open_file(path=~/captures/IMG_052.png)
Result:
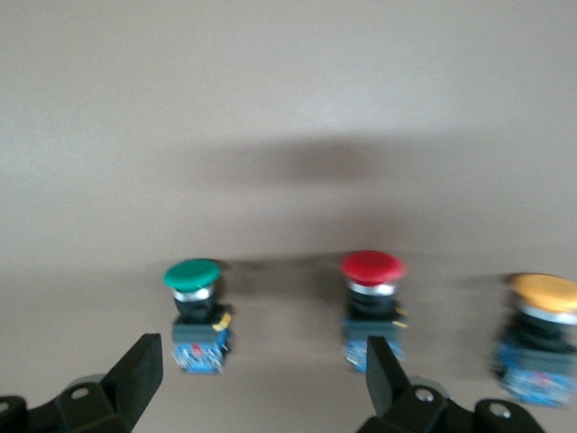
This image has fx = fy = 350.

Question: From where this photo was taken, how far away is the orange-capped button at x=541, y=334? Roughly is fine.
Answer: 0.22 metres or so.

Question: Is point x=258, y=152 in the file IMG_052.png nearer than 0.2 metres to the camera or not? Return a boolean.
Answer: False

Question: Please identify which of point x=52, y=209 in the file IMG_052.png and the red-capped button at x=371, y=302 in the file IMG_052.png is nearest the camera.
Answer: The red-capped button at x=371, y=302 in the file IMG_052.png is the nearer one.

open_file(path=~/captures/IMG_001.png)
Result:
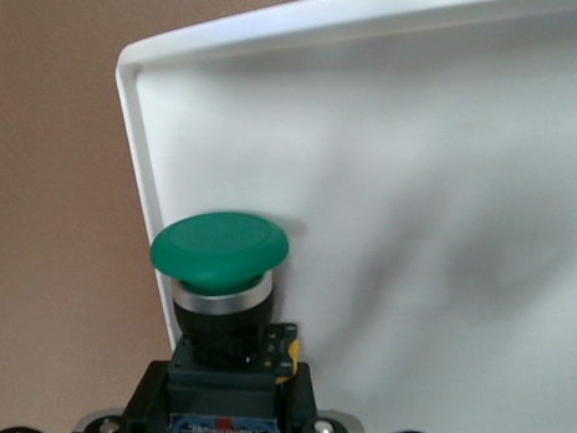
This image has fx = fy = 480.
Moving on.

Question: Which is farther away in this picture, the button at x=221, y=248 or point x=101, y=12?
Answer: It's point x=101, y=12.

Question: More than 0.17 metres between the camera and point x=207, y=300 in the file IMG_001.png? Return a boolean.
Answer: False

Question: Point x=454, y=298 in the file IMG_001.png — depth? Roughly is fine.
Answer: 0.15 metres, roughly.

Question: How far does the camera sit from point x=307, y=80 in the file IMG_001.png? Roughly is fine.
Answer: Roughly 0.13 metres from the viewpoint.

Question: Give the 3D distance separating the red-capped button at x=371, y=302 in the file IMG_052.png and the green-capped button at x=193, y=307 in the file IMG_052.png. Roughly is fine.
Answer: About 0.12 metres.

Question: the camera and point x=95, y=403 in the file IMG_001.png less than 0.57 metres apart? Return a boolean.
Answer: True

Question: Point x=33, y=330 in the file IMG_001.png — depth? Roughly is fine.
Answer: Close to 0.27 metres.

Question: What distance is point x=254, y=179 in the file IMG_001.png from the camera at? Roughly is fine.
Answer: Around 0.15 metres.

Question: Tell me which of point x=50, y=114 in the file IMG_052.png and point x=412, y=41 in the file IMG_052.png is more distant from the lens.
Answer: Probably point x=50, y=114 in the file IMG_052.png.

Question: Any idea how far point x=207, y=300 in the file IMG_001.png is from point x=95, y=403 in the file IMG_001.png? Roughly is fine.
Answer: roughly 0.20 metres

